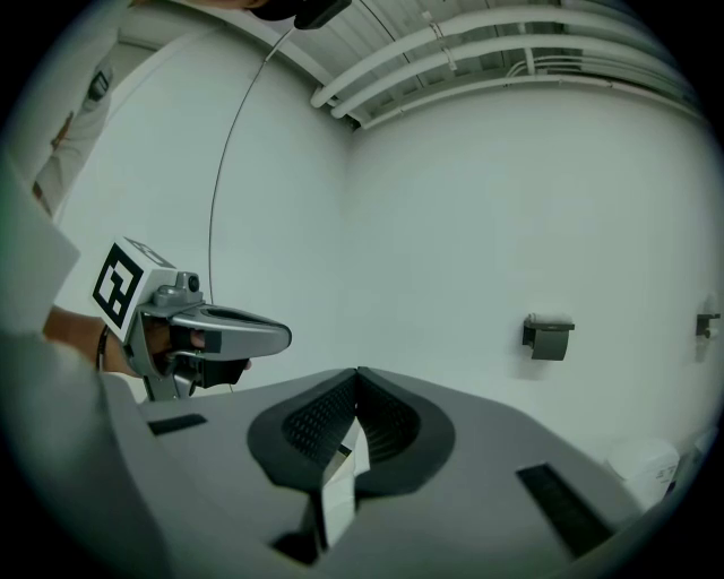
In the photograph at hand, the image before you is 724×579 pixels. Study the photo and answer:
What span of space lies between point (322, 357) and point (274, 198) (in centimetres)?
97.6

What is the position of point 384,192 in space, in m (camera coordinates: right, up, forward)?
(0.139, 0.601, 0.994)

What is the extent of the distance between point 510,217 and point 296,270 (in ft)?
3.520

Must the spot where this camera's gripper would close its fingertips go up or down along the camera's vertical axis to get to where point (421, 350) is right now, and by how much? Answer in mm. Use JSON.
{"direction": "down", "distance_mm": 246}

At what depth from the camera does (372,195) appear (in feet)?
3.438

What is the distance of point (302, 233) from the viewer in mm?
925

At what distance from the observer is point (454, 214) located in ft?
2.385

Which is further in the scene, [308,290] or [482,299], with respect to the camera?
[308,290]

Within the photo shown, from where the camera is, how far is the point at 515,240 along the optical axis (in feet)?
1.826

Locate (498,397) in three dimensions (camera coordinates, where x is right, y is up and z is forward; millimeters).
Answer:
(569, -459, 525)

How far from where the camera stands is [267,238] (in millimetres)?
765

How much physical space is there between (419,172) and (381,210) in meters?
0.320

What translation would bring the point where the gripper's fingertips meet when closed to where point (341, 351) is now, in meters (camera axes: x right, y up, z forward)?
(-0.130, -0.364, 0.968)

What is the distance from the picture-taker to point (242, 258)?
0.674 metres

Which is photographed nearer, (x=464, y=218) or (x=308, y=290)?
(x=464, y=218)

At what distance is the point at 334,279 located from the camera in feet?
3.675

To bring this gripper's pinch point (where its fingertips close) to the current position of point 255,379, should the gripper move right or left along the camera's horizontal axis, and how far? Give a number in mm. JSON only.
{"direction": "left", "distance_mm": 511}

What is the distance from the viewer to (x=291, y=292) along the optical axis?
2.865 ft

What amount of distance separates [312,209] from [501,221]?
100.8 cm

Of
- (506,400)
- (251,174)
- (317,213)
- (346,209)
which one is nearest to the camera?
(506,400)

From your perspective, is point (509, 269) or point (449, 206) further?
point (449, 206)

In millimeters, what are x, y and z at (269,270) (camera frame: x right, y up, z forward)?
(-454, 83, 780)

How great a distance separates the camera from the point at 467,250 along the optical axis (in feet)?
2.236

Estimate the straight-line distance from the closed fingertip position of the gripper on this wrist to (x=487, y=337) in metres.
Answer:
0.735

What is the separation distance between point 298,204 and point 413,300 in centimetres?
83.1

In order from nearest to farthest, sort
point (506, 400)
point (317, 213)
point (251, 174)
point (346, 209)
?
1. point (506, 400)
2. point (251, 174)
3. point (317, 213)
4. point (346, 209)

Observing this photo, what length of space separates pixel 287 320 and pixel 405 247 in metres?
0.734
